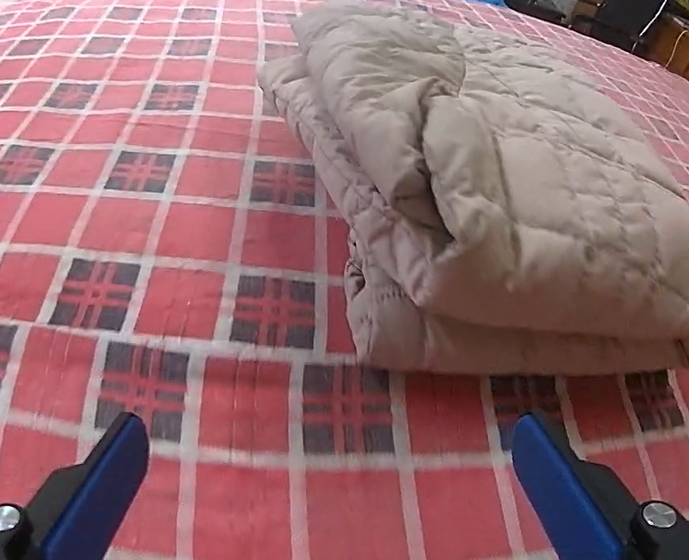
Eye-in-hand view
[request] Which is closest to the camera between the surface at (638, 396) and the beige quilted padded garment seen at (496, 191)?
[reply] the beige quilted padded garment seen at (496, 191)
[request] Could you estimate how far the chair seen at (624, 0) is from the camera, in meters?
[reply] around 1.756 m
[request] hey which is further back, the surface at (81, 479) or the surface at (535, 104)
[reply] the surface at (535, 104)
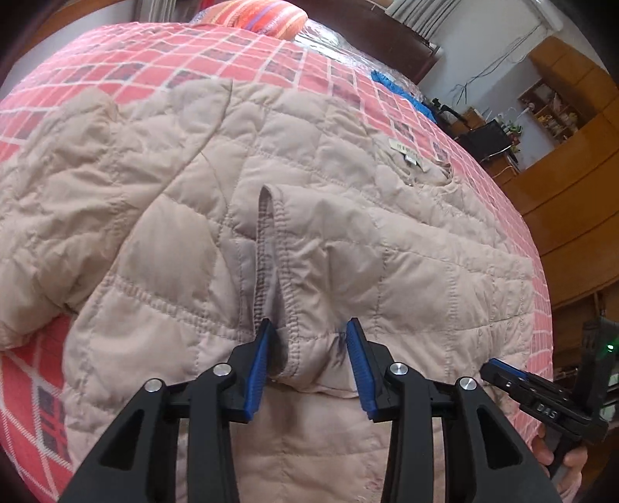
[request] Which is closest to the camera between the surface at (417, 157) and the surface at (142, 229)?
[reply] the surface at (142, 229)
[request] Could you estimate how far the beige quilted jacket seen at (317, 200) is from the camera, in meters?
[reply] around 0.114 m
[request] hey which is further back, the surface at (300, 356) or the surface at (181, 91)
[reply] the surface at (181, 91)
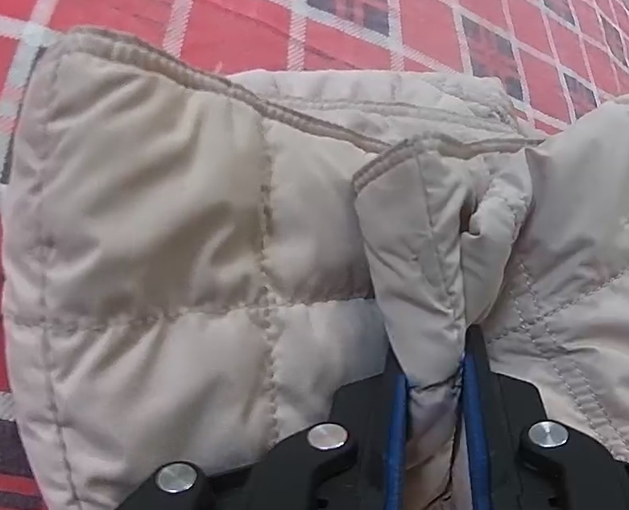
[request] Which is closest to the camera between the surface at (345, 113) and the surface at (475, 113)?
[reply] the surface at (345, 113)
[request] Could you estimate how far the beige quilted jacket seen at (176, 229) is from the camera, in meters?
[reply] around 0.093 m
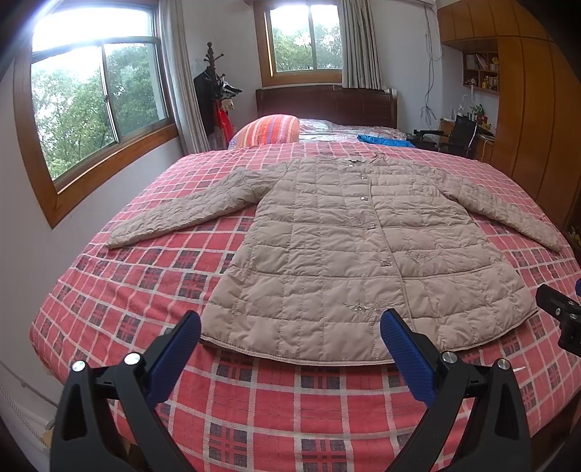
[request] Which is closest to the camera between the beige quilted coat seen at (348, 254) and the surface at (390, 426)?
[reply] the surface at (390, 426)
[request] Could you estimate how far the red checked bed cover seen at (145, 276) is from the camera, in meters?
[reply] around 0.309 m
